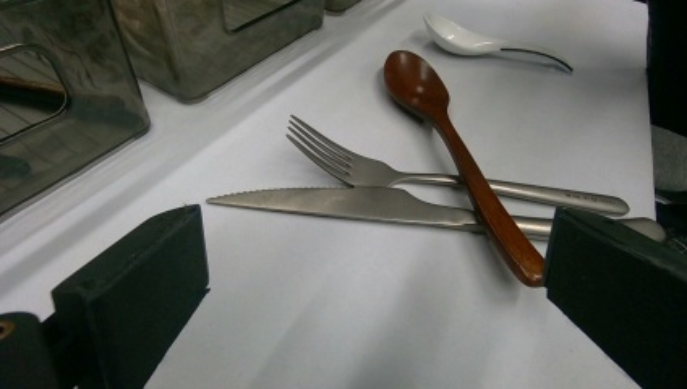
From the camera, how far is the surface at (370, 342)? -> 13.5 cm from the camera.
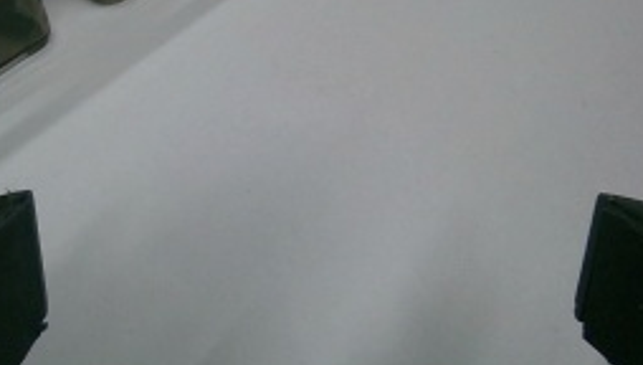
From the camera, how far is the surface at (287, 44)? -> 20.7 cm from the camera.
